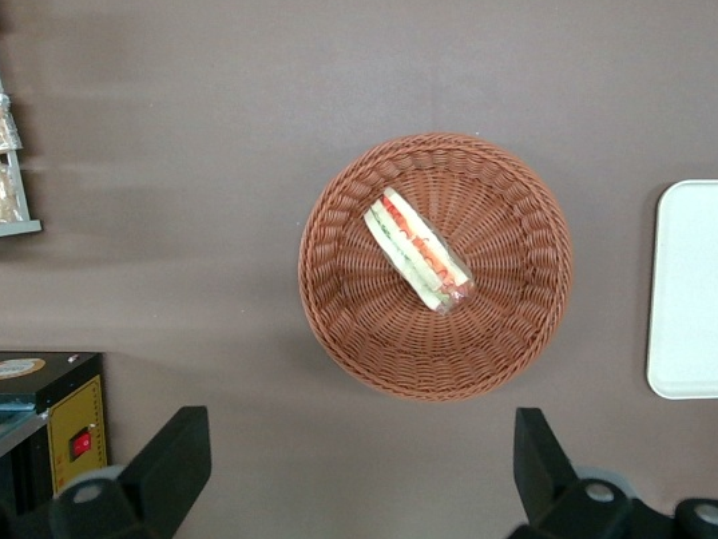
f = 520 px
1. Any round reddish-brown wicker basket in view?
Yes.
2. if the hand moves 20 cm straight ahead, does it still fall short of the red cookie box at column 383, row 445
I'd need a view that shows the red cookie box, and this one doesn't.
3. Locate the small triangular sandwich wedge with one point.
column 417, row 249
